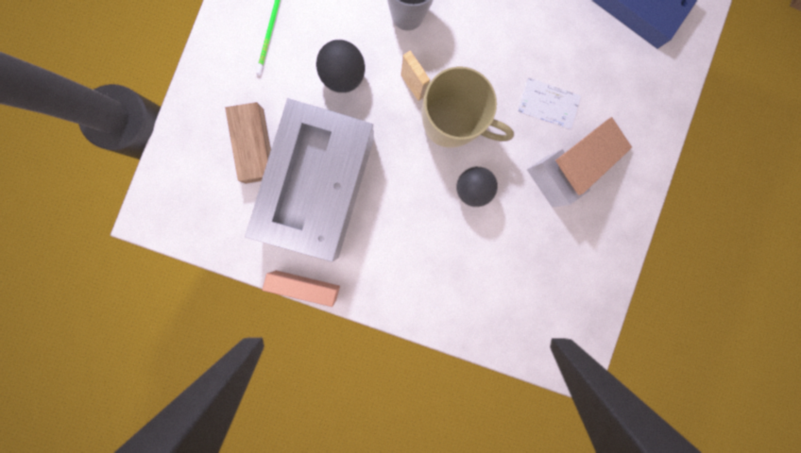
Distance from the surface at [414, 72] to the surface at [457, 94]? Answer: 83 millimetres
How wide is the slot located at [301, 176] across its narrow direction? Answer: 39 millimetres
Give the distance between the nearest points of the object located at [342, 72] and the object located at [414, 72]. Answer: 50 millimetres
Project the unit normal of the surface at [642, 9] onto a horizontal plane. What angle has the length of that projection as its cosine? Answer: 90°
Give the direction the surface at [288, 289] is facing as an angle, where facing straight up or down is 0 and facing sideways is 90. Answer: 0°
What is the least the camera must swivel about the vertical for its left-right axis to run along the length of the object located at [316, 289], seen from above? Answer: 14°
